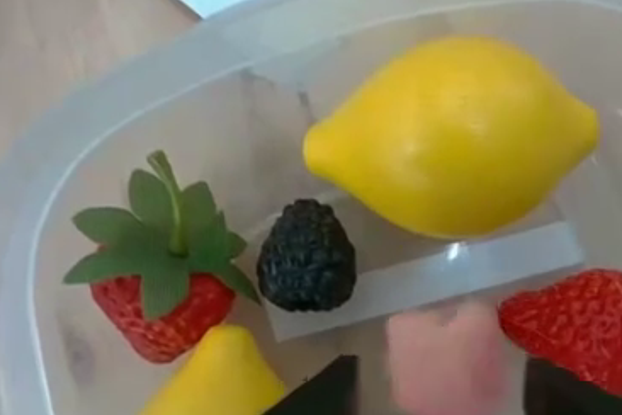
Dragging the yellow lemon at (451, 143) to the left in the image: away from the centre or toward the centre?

toward the centre

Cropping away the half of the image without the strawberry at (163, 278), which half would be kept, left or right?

left

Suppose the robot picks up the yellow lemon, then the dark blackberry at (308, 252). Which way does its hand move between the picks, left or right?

left

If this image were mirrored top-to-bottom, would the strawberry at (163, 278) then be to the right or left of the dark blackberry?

left

